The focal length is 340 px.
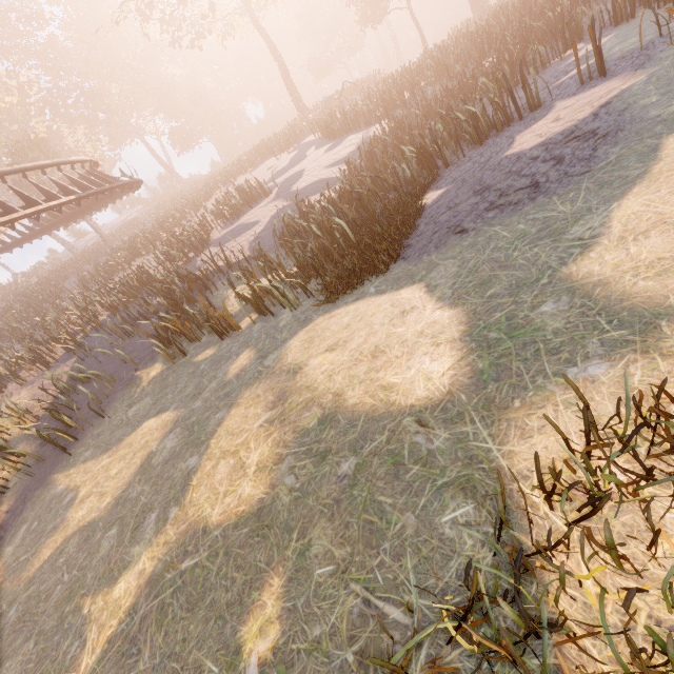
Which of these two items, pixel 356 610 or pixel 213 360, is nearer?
pixel 356 610

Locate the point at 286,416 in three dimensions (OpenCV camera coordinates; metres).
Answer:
(-0.65, 1.04, 4.41)

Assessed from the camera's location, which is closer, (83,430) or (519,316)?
(519,316)

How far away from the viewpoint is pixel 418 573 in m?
2.10

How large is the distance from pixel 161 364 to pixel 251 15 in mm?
32529

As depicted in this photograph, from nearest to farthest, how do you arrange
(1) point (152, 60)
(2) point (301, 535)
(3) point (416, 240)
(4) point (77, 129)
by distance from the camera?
(2) point (301, 535) → (3) point (416, 240) → (4) point (77, 129) → (1) point (152, 60)

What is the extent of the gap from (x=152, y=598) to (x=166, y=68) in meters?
73.5

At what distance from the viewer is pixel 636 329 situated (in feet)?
8.20

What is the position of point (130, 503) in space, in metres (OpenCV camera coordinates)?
(-3.14, 2.53, 5.11)

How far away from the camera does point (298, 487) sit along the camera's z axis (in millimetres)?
3293

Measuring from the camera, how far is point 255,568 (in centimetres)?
286

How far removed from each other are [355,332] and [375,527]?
299cm

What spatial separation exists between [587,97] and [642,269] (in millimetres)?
6710

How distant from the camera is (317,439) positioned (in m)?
3.68

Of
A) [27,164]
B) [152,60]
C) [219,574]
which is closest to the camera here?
[219,574]

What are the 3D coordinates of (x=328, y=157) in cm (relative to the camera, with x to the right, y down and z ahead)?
(-49, -984, 1847)

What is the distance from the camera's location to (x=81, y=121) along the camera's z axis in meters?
47.0

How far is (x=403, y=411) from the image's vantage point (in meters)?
3.24

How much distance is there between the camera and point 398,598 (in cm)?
193

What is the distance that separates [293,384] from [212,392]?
2600 mm

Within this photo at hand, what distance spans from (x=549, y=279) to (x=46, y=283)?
4650cm

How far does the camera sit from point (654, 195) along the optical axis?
3.52m

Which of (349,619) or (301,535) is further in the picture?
(301,535)
